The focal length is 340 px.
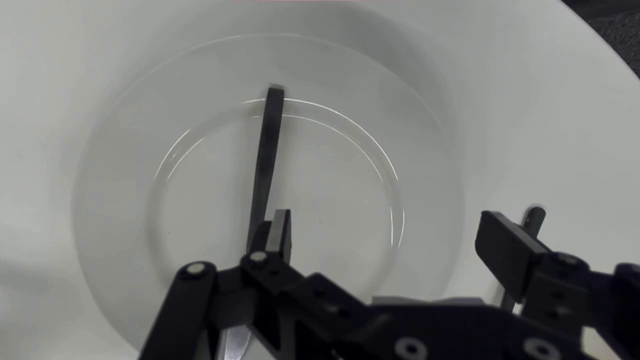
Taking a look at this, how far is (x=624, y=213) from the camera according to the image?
0.931 ft

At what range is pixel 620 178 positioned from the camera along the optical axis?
274 mm

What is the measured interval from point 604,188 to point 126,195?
0.359 m

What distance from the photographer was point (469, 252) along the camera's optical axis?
277mm

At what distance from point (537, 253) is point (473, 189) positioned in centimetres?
15.7

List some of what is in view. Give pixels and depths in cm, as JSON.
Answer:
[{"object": "plate", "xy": [115, 199], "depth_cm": 22.0}, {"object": "knife", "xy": [265, 159], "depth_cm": 21.9}]

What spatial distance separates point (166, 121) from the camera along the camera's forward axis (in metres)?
0.211

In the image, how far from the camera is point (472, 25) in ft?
0.760

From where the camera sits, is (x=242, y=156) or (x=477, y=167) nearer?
(x=242, y=156)

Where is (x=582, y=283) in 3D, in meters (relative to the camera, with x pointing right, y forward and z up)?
(0.079, 0.101, -0.031)

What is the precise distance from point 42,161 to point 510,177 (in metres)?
0.332

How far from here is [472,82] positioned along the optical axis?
0.241 metres

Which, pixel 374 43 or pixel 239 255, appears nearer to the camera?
pixel 374 43

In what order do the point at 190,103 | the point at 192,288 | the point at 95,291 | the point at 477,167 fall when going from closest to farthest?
the point at 192,288, the point at 190,103, the point at 95,291, the point at 477,167

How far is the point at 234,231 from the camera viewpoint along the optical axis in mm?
244

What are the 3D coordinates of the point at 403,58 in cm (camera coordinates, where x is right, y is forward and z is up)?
(6.0, 23.2, 8.2)

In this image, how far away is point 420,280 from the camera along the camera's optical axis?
256mm

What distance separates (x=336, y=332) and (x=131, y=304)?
0.717 feet
